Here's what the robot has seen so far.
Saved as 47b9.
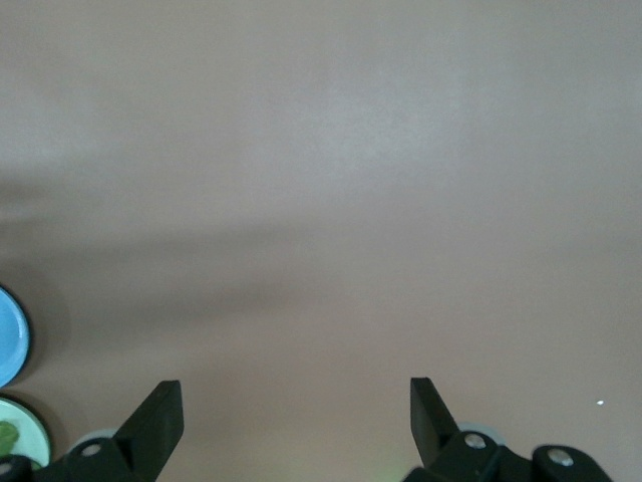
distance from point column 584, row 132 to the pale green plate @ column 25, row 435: 1007 mm
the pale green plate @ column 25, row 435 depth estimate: 628 mm
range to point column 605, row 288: 628 mm
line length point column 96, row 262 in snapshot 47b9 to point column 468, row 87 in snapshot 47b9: 621 mm
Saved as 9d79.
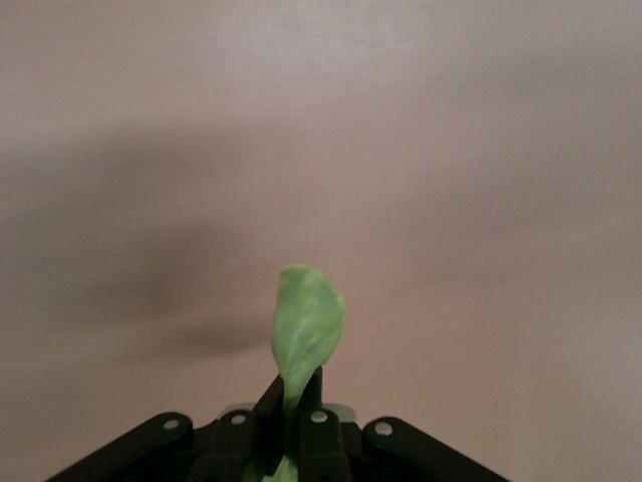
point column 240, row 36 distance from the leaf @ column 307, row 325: 203 mm
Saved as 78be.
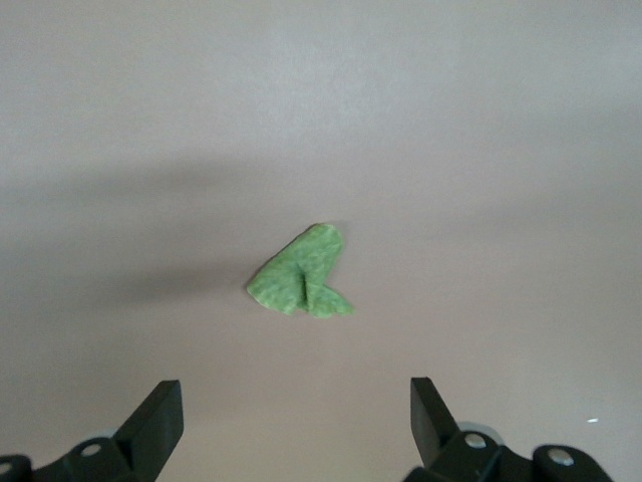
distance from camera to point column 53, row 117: 352 mm
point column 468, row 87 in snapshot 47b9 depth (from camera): 566 mm
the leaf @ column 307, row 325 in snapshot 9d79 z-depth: 144 mm
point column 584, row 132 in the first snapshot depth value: 583 mm
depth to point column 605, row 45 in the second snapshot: 300 mm
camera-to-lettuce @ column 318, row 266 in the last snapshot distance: 419 mm
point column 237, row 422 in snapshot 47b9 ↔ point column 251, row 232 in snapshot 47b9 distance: 327 mm
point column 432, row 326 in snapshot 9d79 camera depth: 366 mm
